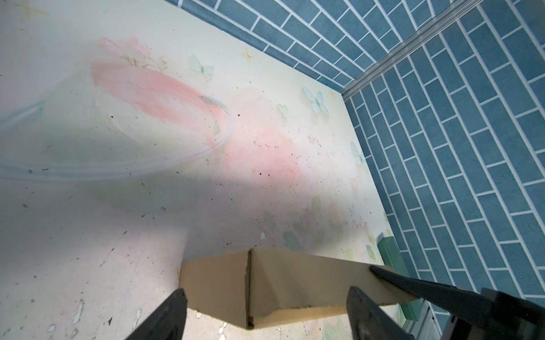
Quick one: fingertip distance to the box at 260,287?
0.017 m
